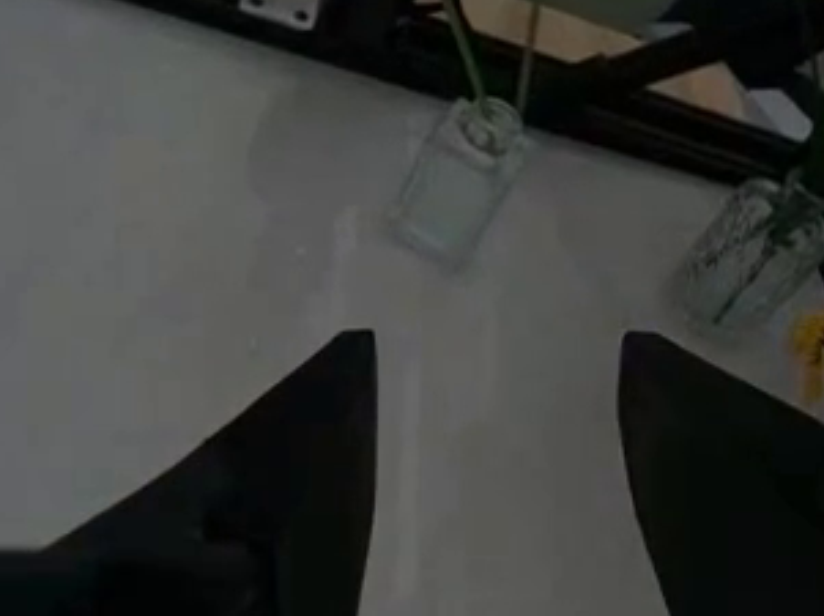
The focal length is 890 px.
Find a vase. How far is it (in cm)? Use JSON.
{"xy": [472, 149], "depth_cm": 48.2}
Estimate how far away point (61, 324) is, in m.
0.399
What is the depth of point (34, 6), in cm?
53.6
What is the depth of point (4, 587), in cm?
3.5
